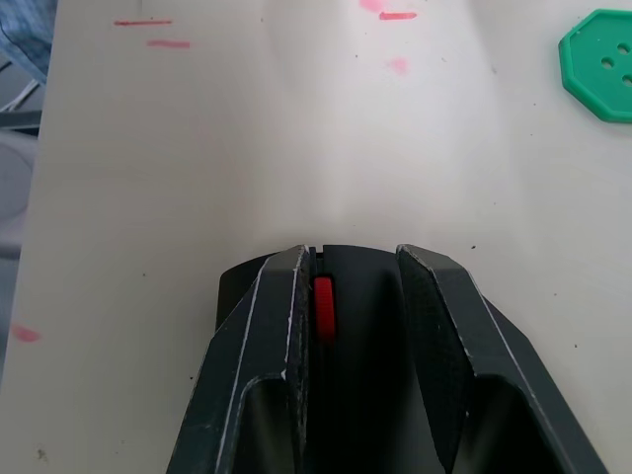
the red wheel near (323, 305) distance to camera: 9.2 cm
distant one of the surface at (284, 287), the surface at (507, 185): the surface at (507, 185)
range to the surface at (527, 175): 12.8 cm
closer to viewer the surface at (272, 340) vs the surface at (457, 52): the surface at (272, 340)
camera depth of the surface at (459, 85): 13.6 cm
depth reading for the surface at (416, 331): 8.4 cm
